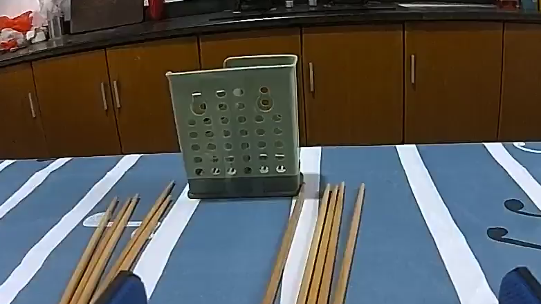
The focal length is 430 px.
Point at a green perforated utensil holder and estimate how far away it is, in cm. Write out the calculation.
Location: (236, 113)
Endpoints: (177, 129), (297, 124)
Apparent span = sqrt((297 - 177)**2 + (129 - 124)**2) = 120 px
Real span ~ 13.0 cm
Depth = focal length * real span / apparent span = 430 * 13.0 / 120 = 46.6 cm
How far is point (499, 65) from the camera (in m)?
1.595
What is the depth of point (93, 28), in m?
1.879
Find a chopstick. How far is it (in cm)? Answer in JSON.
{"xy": [355, 222], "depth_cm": 40.0}
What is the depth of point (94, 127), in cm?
156.0
